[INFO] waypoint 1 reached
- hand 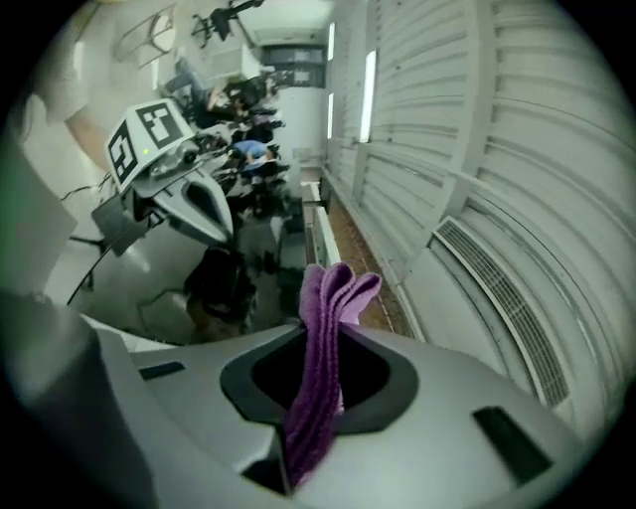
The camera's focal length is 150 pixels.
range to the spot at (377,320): 117cm
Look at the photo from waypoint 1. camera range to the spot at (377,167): 211cm
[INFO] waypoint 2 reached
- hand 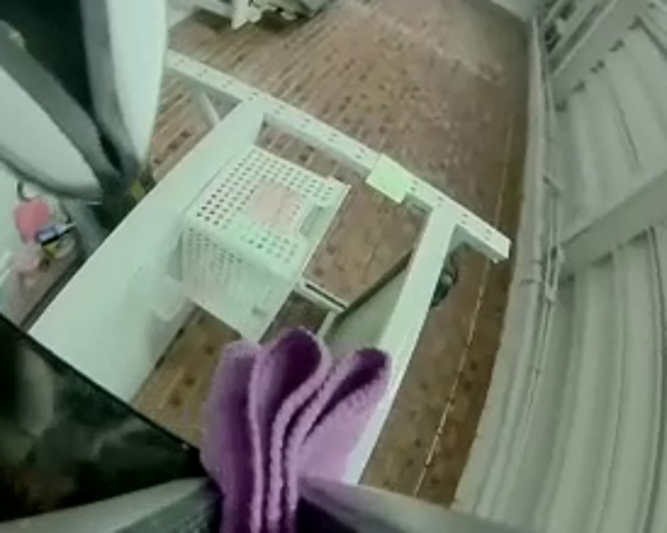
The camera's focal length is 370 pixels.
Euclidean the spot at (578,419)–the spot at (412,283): 119cm
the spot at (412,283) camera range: 62cm
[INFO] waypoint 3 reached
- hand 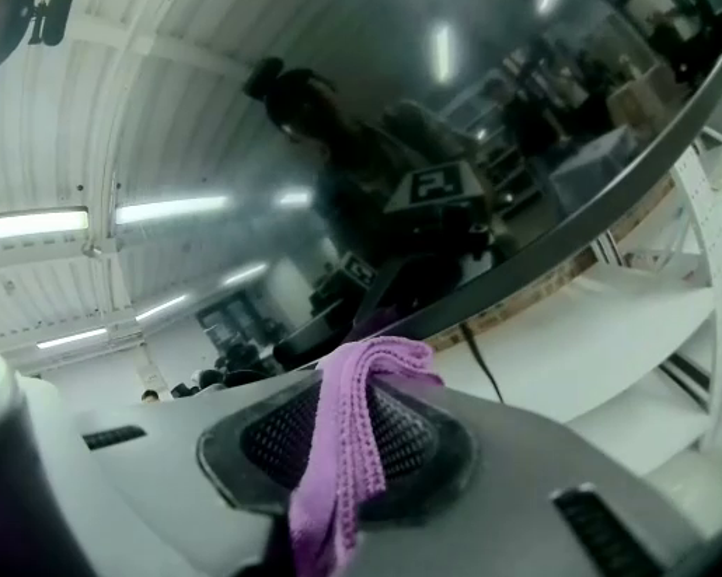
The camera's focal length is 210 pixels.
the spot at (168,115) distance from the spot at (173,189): 81cm
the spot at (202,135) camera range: 122cm
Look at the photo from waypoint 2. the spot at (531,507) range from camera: 116cm
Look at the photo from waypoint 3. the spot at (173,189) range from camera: 148cm
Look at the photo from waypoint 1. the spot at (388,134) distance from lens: 162cm
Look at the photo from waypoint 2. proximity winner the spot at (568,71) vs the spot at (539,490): the spot at (539,490)
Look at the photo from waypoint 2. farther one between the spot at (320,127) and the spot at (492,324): the spot at (492,324)
